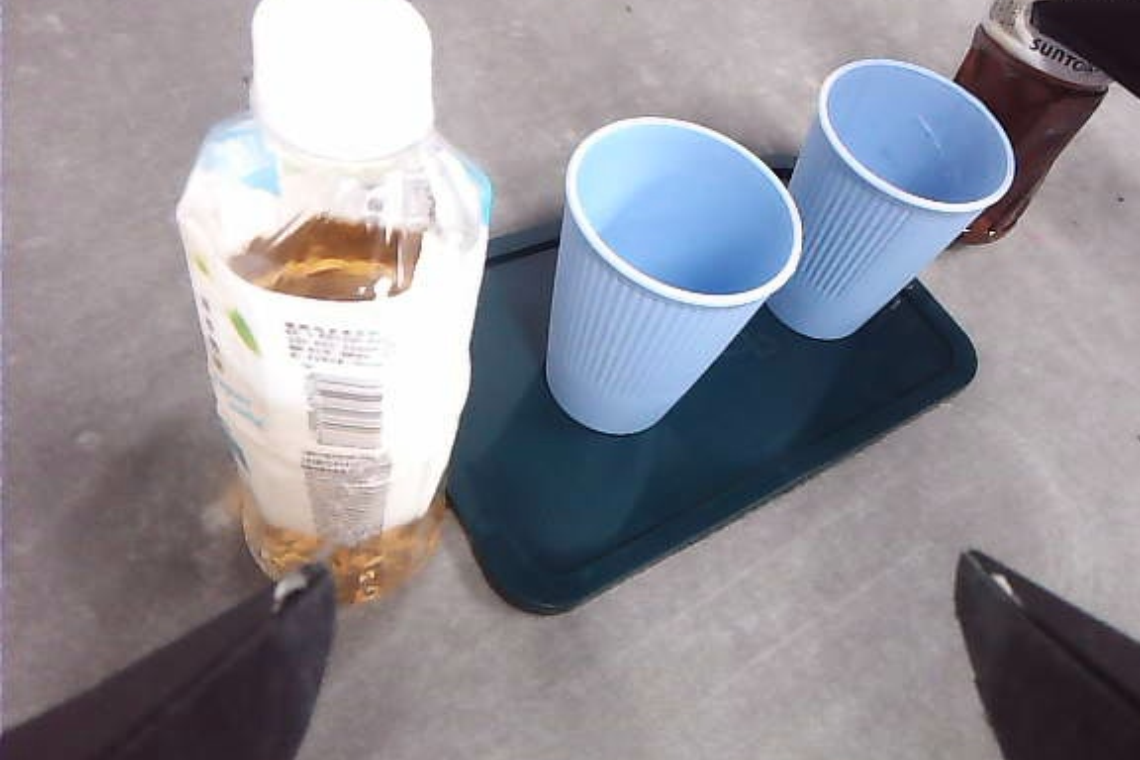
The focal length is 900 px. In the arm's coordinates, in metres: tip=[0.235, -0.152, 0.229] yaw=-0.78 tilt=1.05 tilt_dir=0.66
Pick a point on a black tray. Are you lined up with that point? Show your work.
Black tray: at (565, 505)
Going straight down, the gripper lands: below the image
Gap right in the image ~ 0.008 m
Gap up in the image ~ 0.122 m
Image right, in the arm's axes = (cos(yaw), sin(yaw)) = (cos(-0.78), sin(-0.78)) = (0.711, -0.703)
Image up, in the arm's axes = (-sin(yaw), cos(yaw)) = (0.703, 0.711)
Move = gap right * image right + gap up * image up = 0.008 * (0.711, -0.703) + 0.122 * (0.703, 0.711) = (0.091, 0.081) m
Target = tip + move = (0.235, -0.152) + (0.091, 0.081) = (0.326, -0.071) m
Distance to move = sqrt(0.091**2 + 0.081**2) = 0.122 m
Lined up (within 0.02 m)? 0.122 >= 0.02, so no
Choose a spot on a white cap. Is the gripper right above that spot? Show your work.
White cap: at (341, 84)
Going straight down, the gripper lands: below the image
Gap right in the image ~ -0.058 m
Gap up in the image ~ 0.083 m
Image right, in the arm's axes = (cos(yaw), sin(yaw)) = (cos(-0.78), sin(-0.78)) = (0.711, -0.703)
Image up, in the arm's axes = (-sin(yaw), cos(yaw)) = (0.703, 0.711)
Move = gap right * image right + gap up * image up = -0.058 * (0.711, -0.703) + 0.083 * (0.703, 0.711) = (0.017, 0.100) m
Target = tip + move = (0.235, -0.152) + (0.017, 0.100) = (0.252, -0.052) m
Distance to move = sqrt(0.017**2 + 0.100**2) = 0.101 m
Lined up (within 0.02 m)? 0.101 >= 0.02, so no
